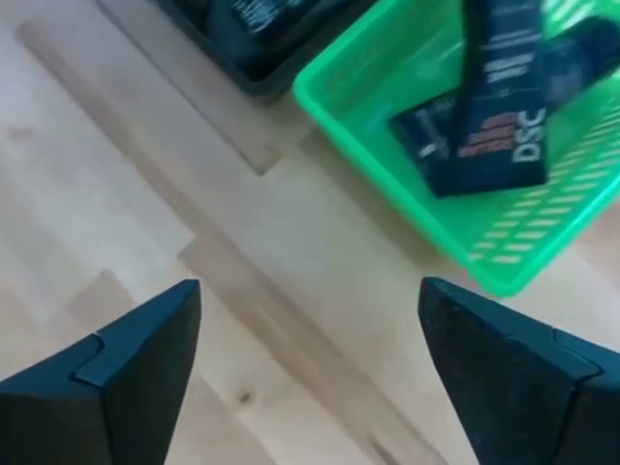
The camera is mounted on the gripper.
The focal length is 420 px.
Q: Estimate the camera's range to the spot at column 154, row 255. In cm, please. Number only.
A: 20.7
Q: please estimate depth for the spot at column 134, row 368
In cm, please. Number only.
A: 6.7
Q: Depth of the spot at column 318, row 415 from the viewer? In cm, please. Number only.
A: 20.1
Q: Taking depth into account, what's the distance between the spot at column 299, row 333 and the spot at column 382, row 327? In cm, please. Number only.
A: 4.1
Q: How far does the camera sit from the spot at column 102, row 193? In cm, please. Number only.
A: 21.0
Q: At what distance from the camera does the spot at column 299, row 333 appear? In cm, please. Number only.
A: 20.5
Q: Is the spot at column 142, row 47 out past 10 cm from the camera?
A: yes
